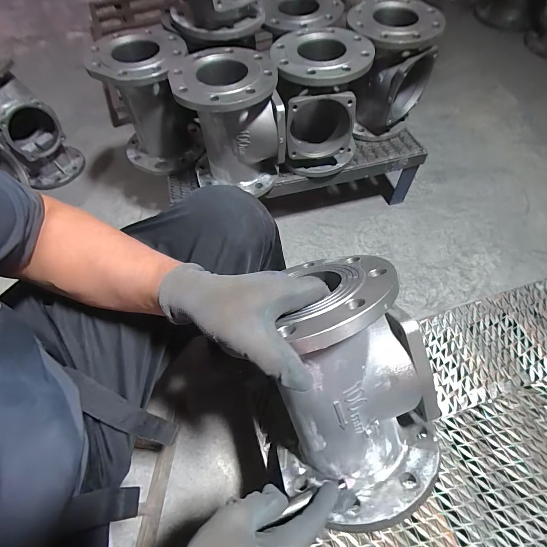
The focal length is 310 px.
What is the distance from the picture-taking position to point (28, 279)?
34.1 cm

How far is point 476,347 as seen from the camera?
0.578 metres

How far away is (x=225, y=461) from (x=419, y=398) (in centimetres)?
49.2

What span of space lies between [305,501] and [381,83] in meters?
0.842

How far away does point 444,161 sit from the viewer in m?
1.101

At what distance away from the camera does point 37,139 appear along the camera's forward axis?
103.4cm

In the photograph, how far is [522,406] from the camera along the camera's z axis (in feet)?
1.729

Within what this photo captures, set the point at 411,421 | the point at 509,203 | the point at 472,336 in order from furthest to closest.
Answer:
the point at 509,203, the point at 472,336, the point at 411,421

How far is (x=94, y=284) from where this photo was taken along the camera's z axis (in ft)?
1.054

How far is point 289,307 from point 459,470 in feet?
1.447

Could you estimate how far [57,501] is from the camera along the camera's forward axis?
0.276 meters

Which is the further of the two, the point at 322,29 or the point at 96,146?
the point at 96,146

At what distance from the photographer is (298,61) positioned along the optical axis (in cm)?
60.3

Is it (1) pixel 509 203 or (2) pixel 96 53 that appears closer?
(2) pixel 96 53

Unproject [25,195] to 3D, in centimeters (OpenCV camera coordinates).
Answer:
(-24.7, -7.8, 31.0)

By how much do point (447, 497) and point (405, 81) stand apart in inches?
34.40

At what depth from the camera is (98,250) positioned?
315 mm

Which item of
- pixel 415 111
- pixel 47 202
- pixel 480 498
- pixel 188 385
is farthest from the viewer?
pixel 415 111

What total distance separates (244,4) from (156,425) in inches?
31.39

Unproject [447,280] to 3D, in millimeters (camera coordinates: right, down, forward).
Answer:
(484, 21, 869)

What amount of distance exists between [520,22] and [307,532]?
2261 mm

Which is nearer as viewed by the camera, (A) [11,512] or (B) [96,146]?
(A) [11,512]

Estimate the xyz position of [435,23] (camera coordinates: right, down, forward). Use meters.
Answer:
(0.352, -0.544, 0.677)
